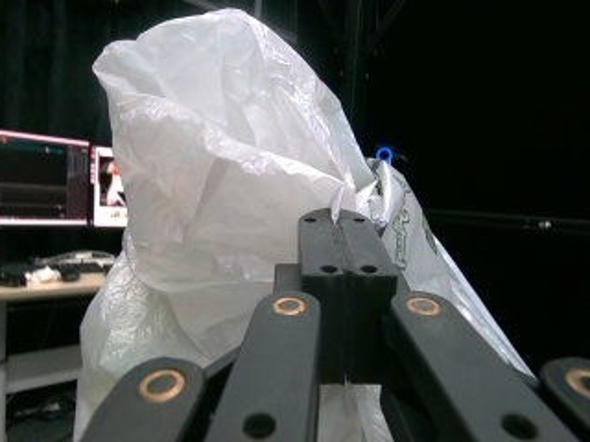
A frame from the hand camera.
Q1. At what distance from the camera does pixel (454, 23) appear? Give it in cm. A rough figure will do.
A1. I'd estimate 129 cm.

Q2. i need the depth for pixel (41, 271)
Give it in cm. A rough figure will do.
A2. It's about 132 cm away.

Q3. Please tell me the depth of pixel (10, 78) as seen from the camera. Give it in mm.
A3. Roughly 1650 mm.

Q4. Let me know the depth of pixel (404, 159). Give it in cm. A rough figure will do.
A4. 143 cm or so.

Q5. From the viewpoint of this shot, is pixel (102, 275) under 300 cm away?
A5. Yes

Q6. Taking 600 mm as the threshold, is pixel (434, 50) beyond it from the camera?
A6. Yes

